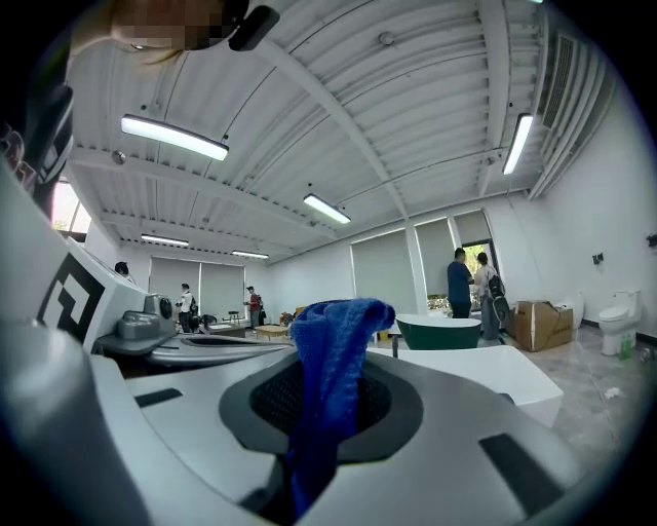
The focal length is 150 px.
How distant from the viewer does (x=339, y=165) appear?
1.997 m

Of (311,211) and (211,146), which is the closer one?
(211,146)

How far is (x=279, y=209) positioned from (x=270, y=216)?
1.652ft

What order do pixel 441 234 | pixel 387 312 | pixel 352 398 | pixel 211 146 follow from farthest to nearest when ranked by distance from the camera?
pixel 441 234, pixel 211 146, pixel 387 312, pixel 352 398

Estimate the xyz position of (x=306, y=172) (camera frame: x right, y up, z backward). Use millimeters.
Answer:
(-277, 1476, -2060)

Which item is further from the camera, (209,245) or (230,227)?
(209,245)

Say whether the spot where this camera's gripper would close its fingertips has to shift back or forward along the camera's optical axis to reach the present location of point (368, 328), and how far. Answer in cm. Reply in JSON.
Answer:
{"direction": "back", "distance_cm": 2.7}

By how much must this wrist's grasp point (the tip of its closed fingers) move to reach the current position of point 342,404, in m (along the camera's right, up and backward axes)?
(0.015, -0.009, 0.046)

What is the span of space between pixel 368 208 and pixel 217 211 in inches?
123.61

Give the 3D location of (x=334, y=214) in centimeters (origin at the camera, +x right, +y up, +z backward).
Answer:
(16.2, 104.6, -271.3)

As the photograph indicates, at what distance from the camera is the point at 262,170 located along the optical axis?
1.900 meters

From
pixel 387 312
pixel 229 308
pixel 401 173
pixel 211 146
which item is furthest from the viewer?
pixel 229 308

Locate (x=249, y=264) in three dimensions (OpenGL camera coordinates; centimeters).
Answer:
(-256.1, 25.8, -500.8)

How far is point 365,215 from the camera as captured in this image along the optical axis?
11.305ft

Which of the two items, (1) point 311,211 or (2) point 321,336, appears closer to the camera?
(2) point 321,336

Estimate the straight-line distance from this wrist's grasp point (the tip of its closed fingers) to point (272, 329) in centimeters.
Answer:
364.8

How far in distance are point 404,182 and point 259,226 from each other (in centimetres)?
326.4

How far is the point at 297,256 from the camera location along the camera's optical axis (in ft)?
17.150

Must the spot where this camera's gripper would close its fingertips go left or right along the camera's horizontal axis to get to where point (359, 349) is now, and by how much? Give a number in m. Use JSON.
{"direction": "right", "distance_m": 0.024}

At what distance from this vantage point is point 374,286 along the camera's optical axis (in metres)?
3.824

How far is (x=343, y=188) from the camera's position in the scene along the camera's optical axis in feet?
8.172

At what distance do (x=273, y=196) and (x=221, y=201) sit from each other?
1012mm

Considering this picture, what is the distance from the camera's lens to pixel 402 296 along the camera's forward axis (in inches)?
134.19

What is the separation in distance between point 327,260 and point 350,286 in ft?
3.394

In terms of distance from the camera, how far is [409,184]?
2.371 meters

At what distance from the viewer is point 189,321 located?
3.120 meters

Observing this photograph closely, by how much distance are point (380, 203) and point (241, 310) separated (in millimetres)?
5139
